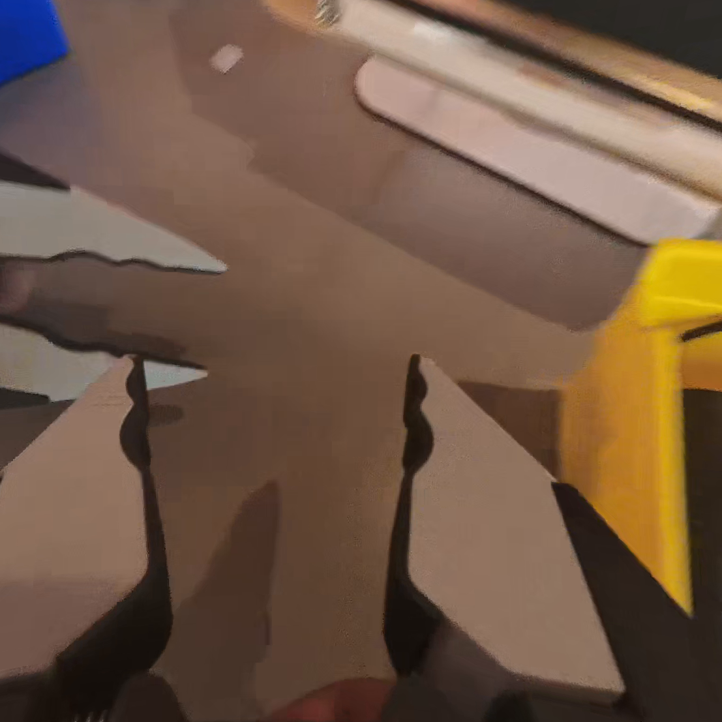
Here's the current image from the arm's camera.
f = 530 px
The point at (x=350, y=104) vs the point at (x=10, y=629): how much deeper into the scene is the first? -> 303mm
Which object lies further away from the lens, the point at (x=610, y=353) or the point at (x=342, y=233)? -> the point at (x=342, y=233)
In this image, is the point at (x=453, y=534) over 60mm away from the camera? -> yep
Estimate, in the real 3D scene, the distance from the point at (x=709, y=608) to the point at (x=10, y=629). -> 206mm
